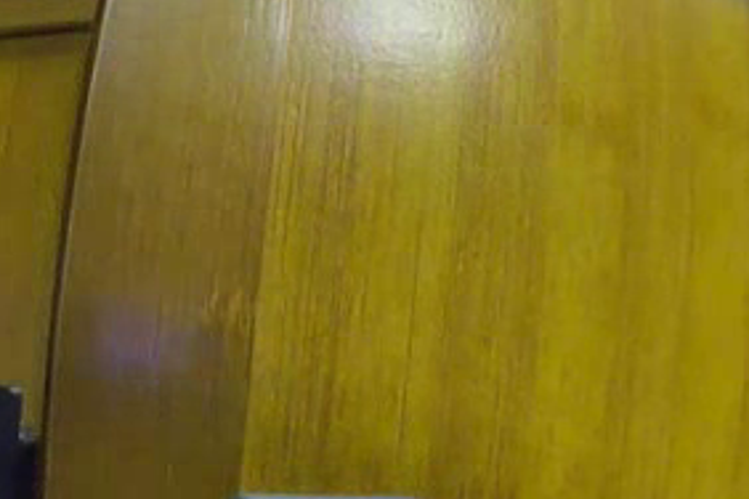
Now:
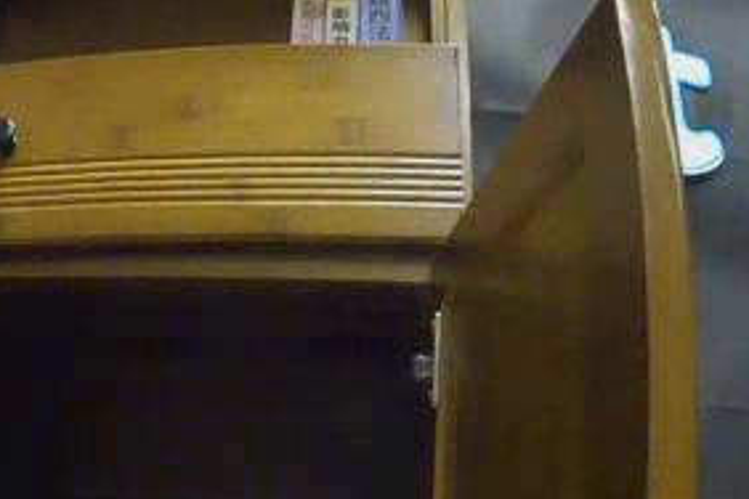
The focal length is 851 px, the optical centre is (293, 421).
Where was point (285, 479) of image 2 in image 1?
hidden
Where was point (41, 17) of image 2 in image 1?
out of view
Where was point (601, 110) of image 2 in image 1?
moved
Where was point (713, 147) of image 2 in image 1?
out of view
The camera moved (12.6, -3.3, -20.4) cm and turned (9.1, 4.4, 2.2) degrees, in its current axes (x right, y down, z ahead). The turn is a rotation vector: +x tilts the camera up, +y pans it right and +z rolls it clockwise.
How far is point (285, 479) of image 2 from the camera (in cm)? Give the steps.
Same point in image 1: hidden, so can't triangulate
Estimated depth ≈ 80.9 cm
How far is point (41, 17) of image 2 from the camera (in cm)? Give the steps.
Same point in image 1: out of view, so can't triangulate
Estimated depth ≈ 94.9 cm
